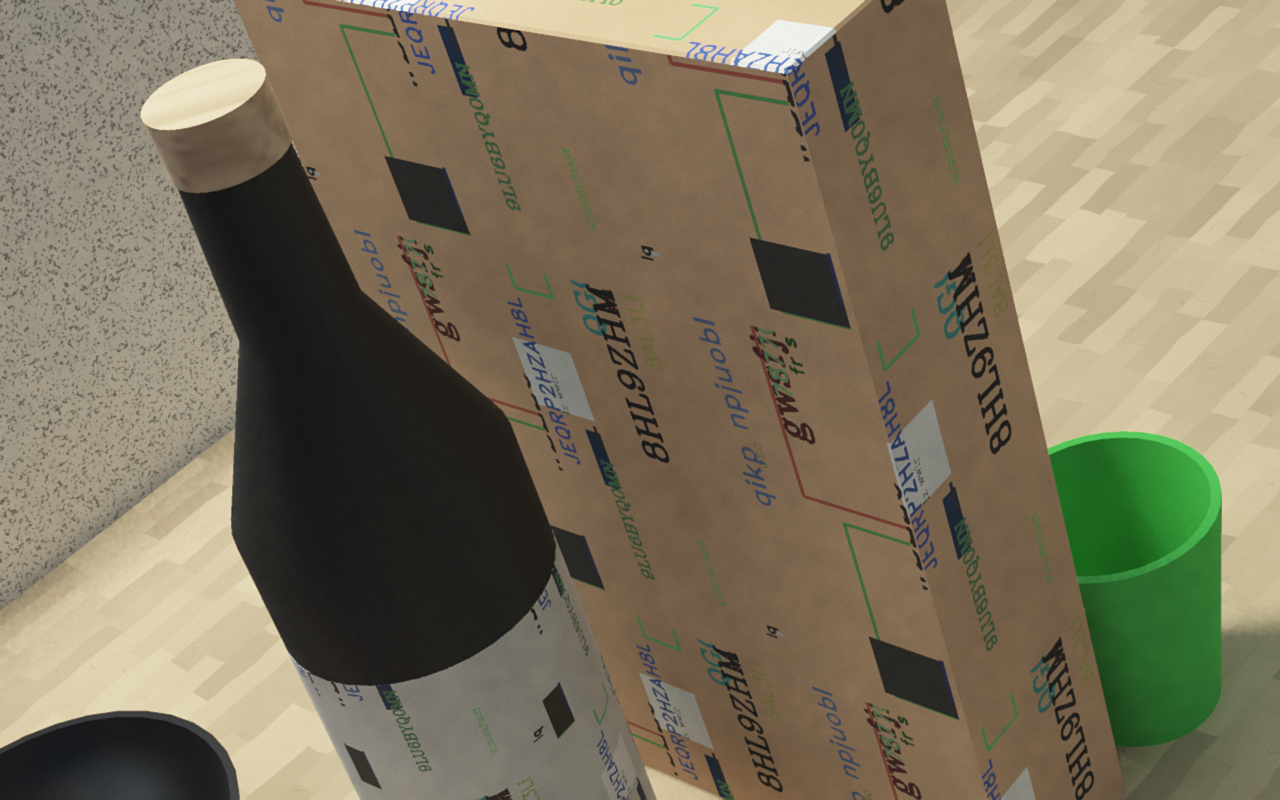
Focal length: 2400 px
Of the two, the bottle at column 383, row 497 and the point at column 1151, row 262, the farther is the point at column 1151, row 262.
Relative to the camera, the cup at column 1157, row 602 sits at a depth of 677 millimetres.
Looking through the camera, the point at column 537, row 662 is about 616 millimetres away.
From the lens, the point at column 255, row 343 is about 571 millimetres away.
From where the picture was taken, the point at column 765, row 732 is about 707 millimetres away.
Relative to the camera, the point at column 1011, row 73 sits at a depth of 1057 millimetres.
The distance from the camera to the point at column 617, row 635 is 730 millimetres.
From the lens, the point at column 1020, row 747 is about 656 millimetres away.
